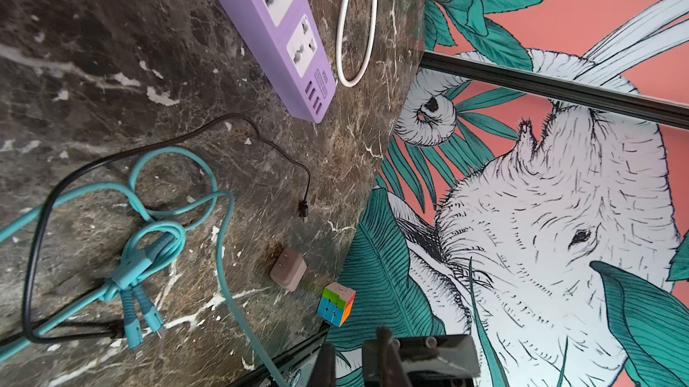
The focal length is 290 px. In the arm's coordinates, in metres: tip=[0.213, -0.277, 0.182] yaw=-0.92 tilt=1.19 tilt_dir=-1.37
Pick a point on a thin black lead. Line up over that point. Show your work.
Thin black lead: at (34, 255)
Spot straight below the gripper: (36, 191)
Error right in the image ~ -0.021 m
Error up in the image ~ -0.011 m
Image right, in the arm's axes = (cos(yaw), sin(yaw)) = (cos(-0.92), sin(-0.92)) = (0.606, -0.796)
Image up, in the arm's axes = (-sin(yaw), cos(yaw)) = (0.796, 0.606)
Move = error right * image right + error up * image up = -0.021 * (0.606, -0.796) + (-0.011) * (0.796, 0.606) = (-0.021, 0.010) m
New position = tip + move = (0.213, -0.277) + (-0.021, 0.010) = (0.192, -0.267) m
Distance to move = sqrt((-0.021)**2 + 0.010**2) = 0.023 m
Already lined up (within 0.02 m)? 0.023 >= 0.02, so no
